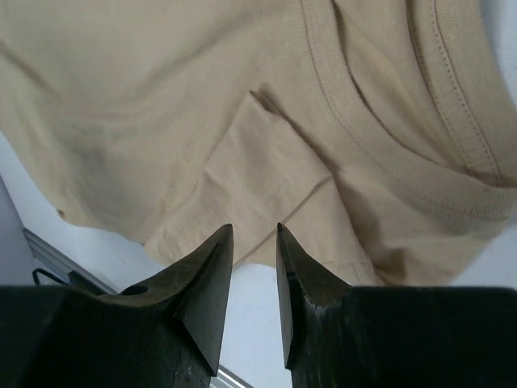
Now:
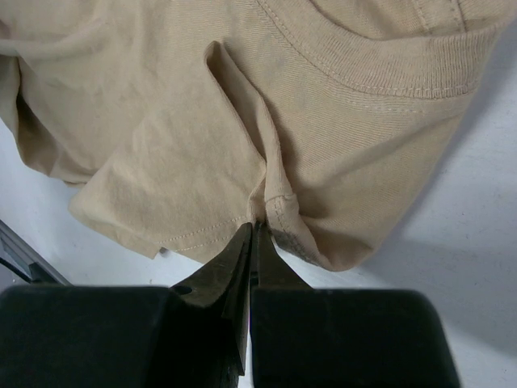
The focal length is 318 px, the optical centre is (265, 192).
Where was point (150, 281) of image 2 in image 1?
hidden
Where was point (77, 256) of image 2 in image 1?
[125, 271]
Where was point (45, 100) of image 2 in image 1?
[98, 148]
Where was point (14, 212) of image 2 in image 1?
[47, 226]
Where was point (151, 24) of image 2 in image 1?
[223, 116]
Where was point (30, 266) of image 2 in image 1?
[69, 274]
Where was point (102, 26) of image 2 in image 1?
[172, 107]
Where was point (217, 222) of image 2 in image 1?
hidden
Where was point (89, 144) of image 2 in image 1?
[148, 189]
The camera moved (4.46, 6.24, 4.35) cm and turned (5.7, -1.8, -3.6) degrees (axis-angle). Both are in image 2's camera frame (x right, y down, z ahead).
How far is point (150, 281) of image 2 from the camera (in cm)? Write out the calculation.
In image 1: hidden, so can't triangulate
Depth by eye ≈ 28.0 cm
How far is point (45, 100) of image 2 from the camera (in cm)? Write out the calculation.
In image 1: (98, 148)
Lens distortion: small
Corrected for the turn = (98, 148) rotated by (-5.7, 1.8, 3.6) degrees = (114, 171)
Disparity in y = 171 − 100 = 71 px
Pixels from centre = 171 − 192 = -21 px
Depth = (focal length × move down − pixels from centre × move ahead) ÷ disparity = (318 × 6.24 − (-21) × 4.35) ÷ 71 = (1984.32 − (-91.35)) ÷ 71 = 2075.67 ÷ 71 = 29.2 cm
